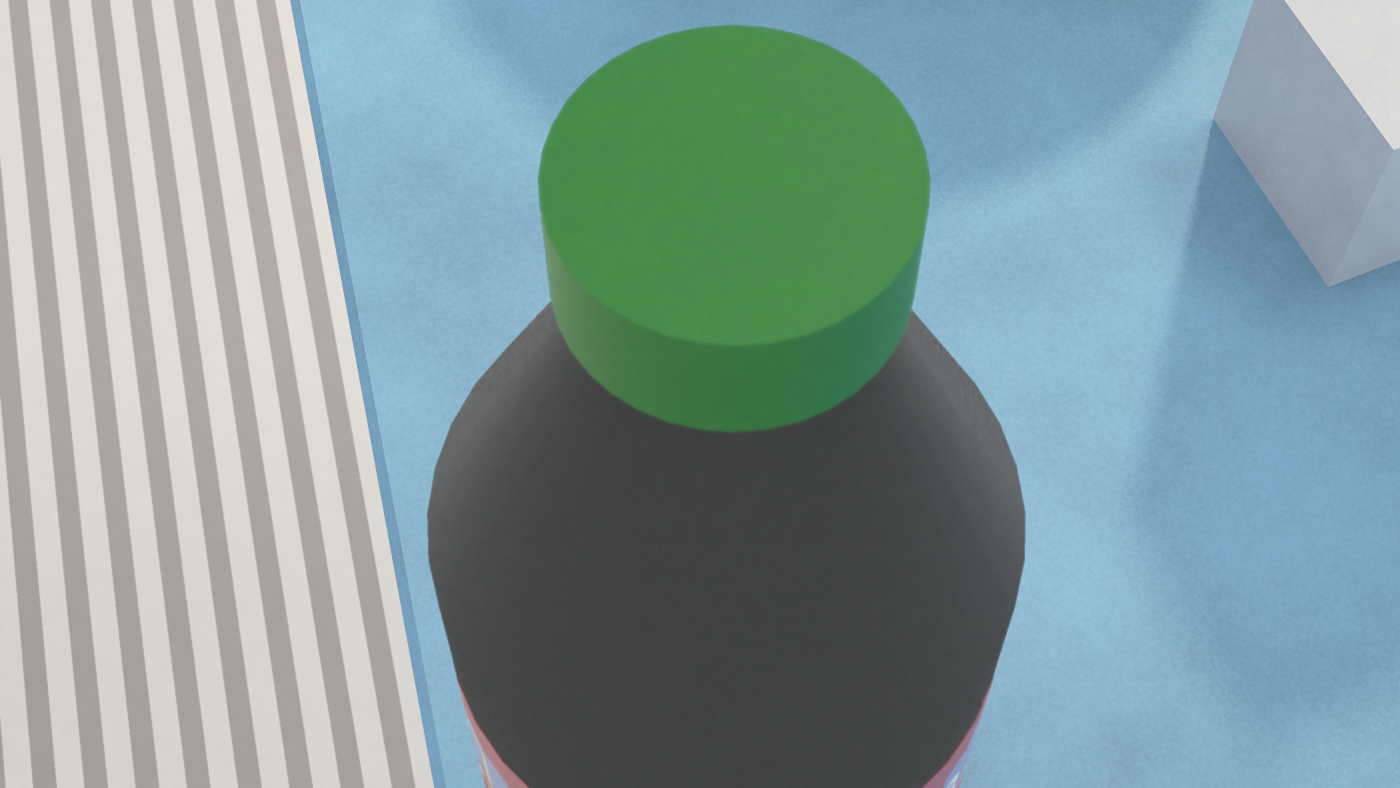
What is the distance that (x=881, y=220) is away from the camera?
0.521 feet

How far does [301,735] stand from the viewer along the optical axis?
1060mm

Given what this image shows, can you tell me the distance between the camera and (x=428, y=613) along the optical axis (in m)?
0.347

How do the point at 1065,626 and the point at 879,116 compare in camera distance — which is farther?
the point at 1065,626

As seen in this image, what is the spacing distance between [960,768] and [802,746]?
0.044 meters

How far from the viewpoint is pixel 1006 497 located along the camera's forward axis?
0.205m

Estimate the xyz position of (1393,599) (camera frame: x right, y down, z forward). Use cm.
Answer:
(11.5, 3.4, 34.8)

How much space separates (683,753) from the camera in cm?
19.2

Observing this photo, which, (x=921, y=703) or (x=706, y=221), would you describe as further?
(x=921, y=703)

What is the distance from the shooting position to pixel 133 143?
124.4 centimetres

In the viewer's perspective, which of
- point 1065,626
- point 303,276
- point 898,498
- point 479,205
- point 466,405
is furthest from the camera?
point 303,276

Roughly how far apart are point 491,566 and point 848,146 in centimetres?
5.7

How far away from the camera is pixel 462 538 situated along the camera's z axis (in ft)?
0.655

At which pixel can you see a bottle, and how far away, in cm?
(727, 450), 17.1 cm

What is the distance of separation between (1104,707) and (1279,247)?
9.8 cm

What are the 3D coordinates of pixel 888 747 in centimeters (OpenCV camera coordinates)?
(1.8, 3.3, 19.7)

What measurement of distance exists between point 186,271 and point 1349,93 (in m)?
0.939

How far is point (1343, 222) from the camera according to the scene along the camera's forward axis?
14.41 inches
